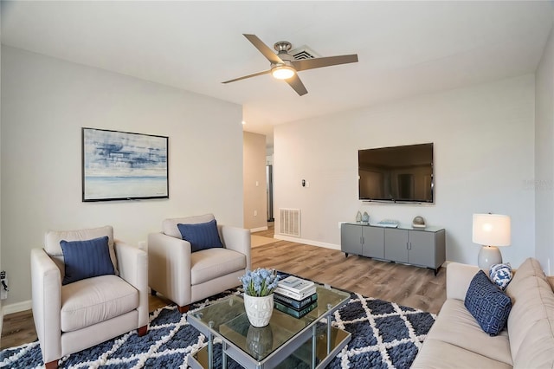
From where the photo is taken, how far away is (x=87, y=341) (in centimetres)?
194

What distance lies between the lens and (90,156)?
300 centimetres

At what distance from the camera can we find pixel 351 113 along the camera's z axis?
194 inches

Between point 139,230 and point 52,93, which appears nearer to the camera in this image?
point 52,93

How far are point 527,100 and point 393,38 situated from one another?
7.37 ft

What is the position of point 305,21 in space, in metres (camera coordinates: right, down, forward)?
(0.22, -1.30, 2.18)

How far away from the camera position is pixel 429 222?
4.10 meters

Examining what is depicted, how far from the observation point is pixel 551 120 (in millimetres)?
2406

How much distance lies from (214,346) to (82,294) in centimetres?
103

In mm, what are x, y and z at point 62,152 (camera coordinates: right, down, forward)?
(-2227, -337, 2840)

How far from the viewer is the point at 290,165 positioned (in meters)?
5.92

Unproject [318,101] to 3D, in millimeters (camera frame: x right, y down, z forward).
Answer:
(675, -1329, 4391)

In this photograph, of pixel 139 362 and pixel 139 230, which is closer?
pixel 139 362

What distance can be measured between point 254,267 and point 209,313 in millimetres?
2287

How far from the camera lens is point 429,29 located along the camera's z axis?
7.65 ft

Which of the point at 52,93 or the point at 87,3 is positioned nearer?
the point at 87,3

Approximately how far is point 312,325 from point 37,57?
3524 millimetres

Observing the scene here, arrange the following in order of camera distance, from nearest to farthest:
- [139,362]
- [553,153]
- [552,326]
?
[552,326] → [139,362] → [553,153]

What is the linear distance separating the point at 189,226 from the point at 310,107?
115 inches

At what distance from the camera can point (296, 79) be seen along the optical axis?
258 centimetres

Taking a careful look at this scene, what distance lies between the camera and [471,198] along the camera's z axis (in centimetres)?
377

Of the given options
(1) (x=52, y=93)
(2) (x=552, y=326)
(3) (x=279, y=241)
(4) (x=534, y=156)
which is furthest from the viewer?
(3) (x=279, y=241)

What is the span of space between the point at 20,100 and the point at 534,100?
5.63 metres
